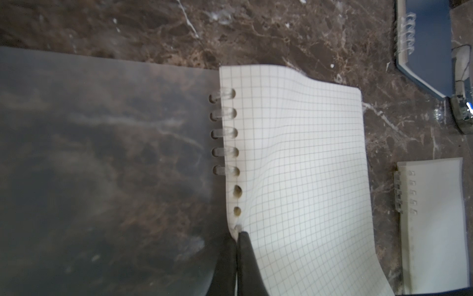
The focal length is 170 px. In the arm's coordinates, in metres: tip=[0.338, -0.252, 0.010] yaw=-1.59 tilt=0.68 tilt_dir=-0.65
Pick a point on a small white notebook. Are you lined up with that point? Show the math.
Small white notebook: at (303, 204)
Where the gripper would land, going straight down: (231, 237)
Error right in the picture ≈ 0.054 m
Error up in the picture ≈ 0.014 m
Picture right, in the arm's axes = (cos(yaw), sin(yaw)) = (cos(-1.59), sin(-1.59)) = (-0.019, -1.000)
Picture up, in the arm's axes = (-sin(yaw), cos(yaw)) = (1.000, -0.019)
Move = error right × picture right + error up × picture up = 0.054 × (-0.019, -1.000) + 0.014 × (1.000, -0.019) = (0.013, -0.054) m
Target = tip + move = (0.338, -0.252) + (0.013, -0.054) = (0.351, -0.306) m
Length of the move = √(0.013² + (-0.054)²) = 0.056 m
Lined up (within 0.02 m)? 0.056 ≥ 0.02, so no
